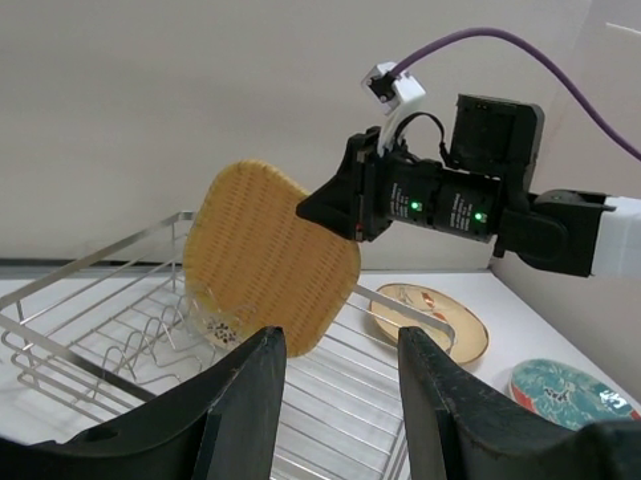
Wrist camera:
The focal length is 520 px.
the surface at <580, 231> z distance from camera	0.393 m
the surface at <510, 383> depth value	0.720 m
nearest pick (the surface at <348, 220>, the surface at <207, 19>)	The surface at <348, 220>
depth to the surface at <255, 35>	0.694 m
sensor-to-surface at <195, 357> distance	0.631 m
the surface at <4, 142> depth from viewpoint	0.636 m
